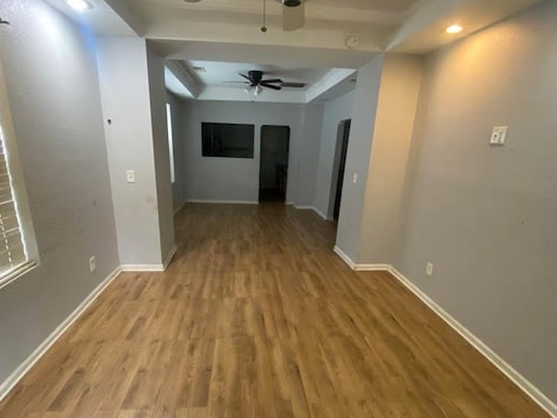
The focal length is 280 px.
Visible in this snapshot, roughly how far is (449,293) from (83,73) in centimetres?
365

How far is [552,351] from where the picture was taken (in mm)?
1640

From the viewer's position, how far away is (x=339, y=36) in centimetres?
274

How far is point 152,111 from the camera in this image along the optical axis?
9.03 feet

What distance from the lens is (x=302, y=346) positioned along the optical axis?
1989 mm

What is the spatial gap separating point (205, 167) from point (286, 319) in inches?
206

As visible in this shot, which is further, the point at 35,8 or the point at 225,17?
the point at 225,17

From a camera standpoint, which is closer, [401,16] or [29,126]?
[29,126]

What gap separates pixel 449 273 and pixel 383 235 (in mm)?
918

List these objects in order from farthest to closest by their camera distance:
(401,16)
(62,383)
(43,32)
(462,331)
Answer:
1. (401,16)
2. (462,331)
3. (43,32)
4. (62,383)

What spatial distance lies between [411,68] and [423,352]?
2.66m

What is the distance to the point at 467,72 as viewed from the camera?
2412 mm

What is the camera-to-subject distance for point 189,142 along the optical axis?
21.8 feet

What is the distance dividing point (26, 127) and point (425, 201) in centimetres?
327

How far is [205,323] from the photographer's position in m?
2.18

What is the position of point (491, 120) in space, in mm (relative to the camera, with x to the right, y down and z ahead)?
(1544, -638, 2161)

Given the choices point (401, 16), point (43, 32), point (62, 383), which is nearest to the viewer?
point (62, 383)

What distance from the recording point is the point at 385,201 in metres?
3.22

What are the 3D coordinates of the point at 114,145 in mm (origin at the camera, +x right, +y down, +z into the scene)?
(-1625, -622, 2716)

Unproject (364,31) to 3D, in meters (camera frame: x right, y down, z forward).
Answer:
(0.80, -1.67, 2.78)

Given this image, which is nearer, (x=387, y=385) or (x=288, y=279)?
(x=387, y=385)

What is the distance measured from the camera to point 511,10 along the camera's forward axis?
6.42 feet

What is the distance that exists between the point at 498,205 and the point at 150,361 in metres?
2.63
